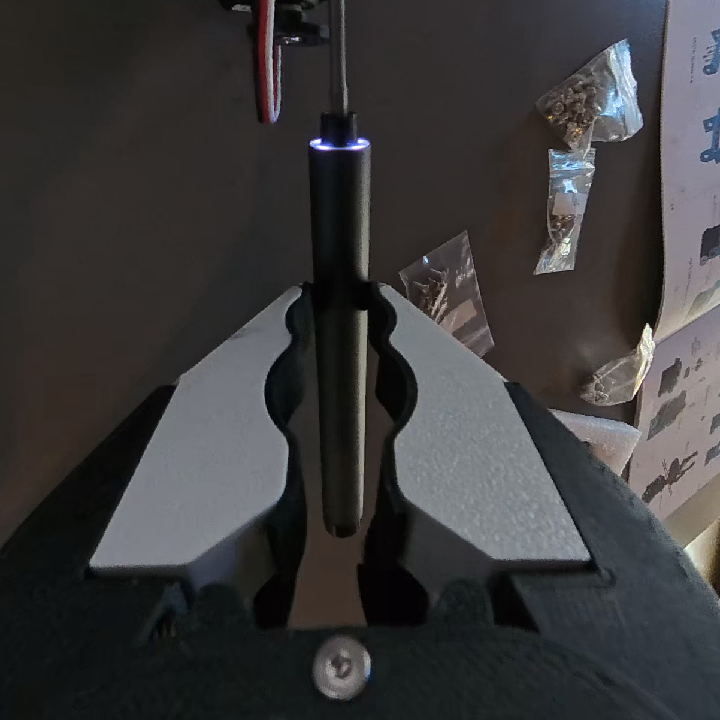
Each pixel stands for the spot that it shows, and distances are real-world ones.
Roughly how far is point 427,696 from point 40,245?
15.0 cm

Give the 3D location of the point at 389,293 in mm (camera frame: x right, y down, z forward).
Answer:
(8, -18, 126)

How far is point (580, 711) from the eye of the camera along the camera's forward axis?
0.163ft

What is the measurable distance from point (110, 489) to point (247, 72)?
0.133 meters

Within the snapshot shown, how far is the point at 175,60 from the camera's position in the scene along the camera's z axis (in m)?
0.136

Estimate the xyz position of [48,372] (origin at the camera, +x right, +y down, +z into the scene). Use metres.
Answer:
(-0.100, 0.003, 0.153)

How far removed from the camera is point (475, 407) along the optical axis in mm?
90

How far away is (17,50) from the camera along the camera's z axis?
118 millimetres

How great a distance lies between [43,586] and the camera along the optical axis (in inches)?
2.46

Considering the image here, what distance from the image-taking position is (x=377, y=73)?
0.167m

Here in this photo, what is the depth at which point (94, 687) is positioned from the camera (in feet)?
0.165

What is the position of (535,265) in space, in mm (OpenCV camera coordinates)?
(90, -50, 247)

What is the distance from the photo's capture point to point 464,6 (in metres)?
0.174

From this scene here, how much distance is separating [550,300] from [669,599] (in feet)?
0.723

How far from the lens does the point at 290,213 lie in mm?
172
